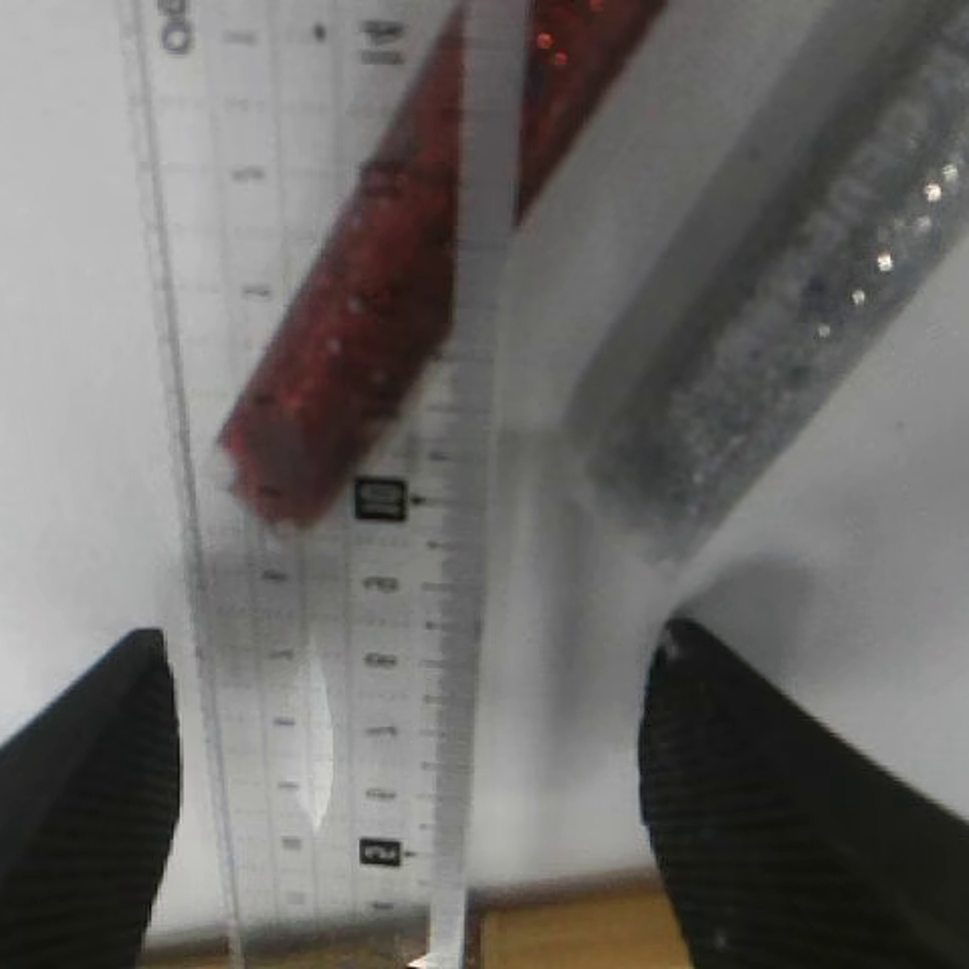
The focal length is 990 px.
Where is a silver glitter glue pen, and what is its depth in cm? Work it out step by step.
Pixel: (905, 162)
Opposite edges: (770, 204), (894, 313)
Size in the image = sqrt((894 - 770)^2 + (313 - 204)^2) = 165 px
True size: about 1.4 cm
Distance = focal length * true size / size in the image = 990 * 1.4 / 165 = 8.4 cm
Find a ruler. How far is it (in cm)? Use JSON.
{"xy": [336, 626], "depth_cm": 10.3}
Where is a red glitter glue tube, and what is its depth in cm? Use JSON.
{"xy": [366, 321], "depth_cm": 8.6}
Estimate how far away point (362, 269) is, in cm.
8.4
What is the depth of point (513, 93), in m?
0.075
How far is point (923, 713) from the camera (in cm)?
12.1
